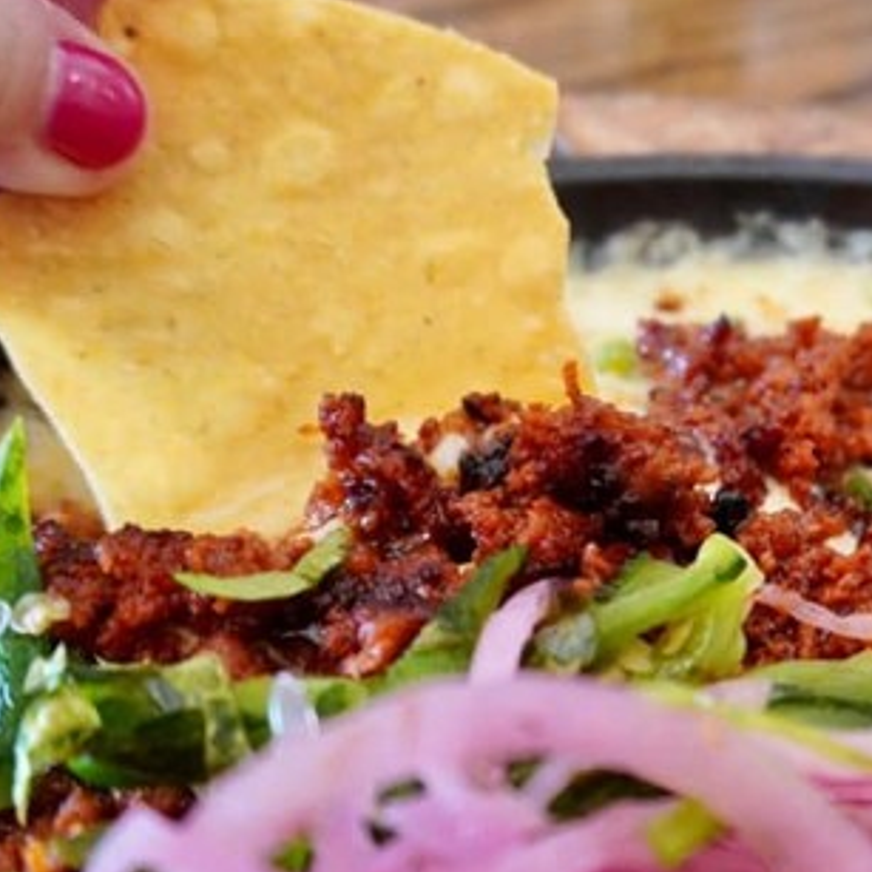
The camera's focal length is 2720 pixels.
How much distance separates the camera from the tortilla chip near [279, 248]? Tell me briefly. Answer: 26 centimeters.
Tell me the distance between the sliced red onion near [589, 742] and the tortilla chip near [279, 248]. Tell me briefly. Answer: Straight line: 9 centimeters.
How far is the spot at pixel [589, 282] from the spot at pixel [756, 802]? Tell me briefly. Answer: Around 15 centimeters, point to point.
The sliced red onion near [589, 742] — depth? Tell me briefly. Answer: Somewhere near 18 centimeters.
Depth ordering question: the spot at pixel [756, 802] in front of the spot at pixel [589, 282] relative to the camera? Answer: yes
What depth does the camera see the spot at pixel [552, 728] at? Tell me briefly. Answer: Roughly 18 centimeters.
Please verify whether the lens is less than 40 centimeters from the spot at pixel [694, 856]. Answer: yes
